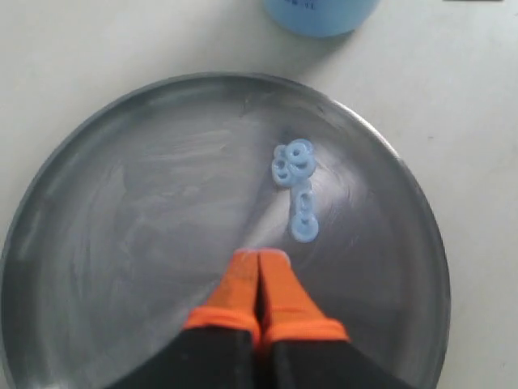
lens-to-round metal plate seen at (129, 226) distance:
25.5 cm
